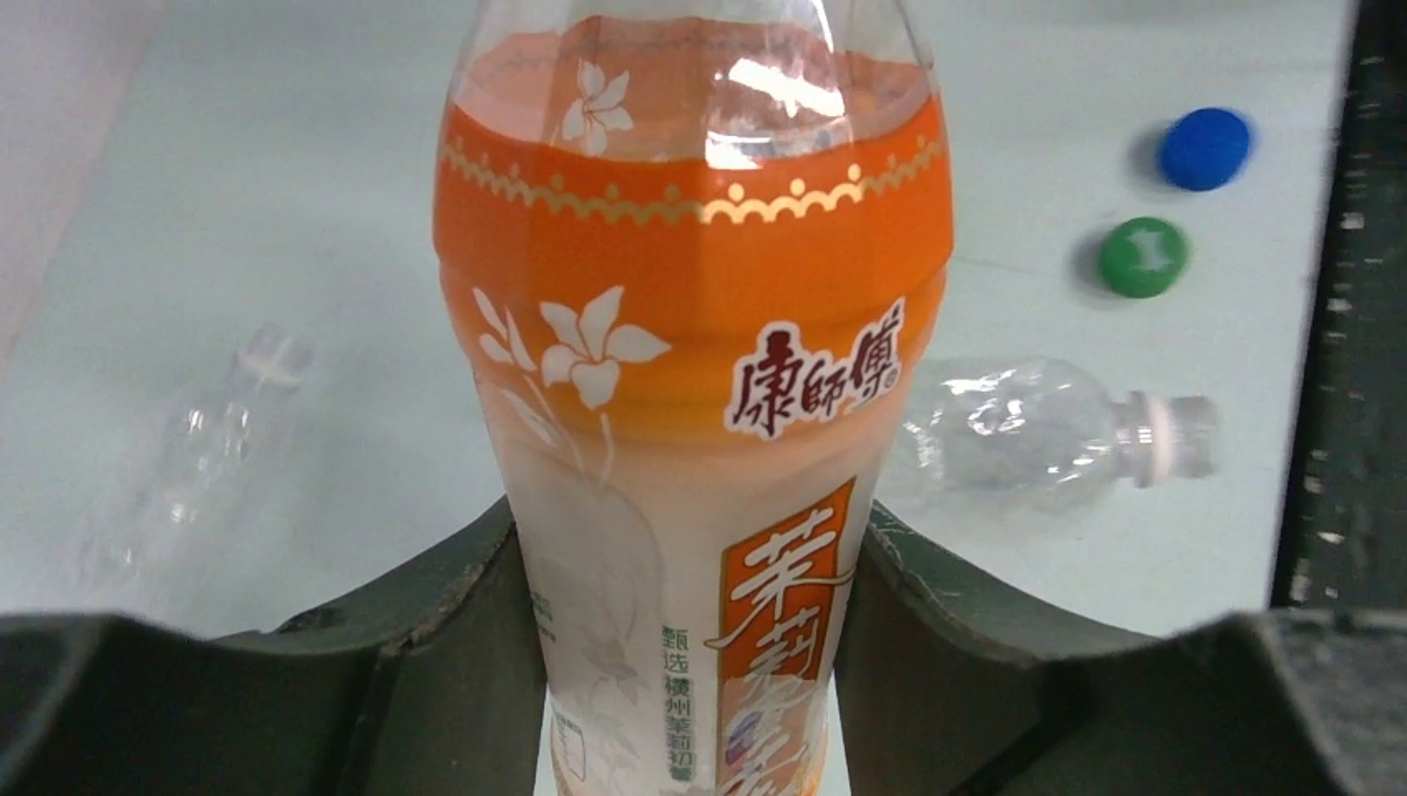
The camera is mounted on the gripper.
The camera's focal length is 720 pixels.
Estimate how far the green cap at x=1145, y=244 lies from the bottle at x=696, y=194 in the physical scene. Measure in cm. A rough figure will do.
27 centimeters.

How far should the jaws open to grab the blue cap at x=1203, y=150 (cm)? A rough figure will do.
3 centimeters.

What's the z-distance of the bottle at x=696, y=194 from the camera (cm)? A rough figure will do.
6 centimeters.

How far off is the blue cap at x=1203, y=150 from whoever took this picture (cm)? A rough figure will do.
27 centimeters.

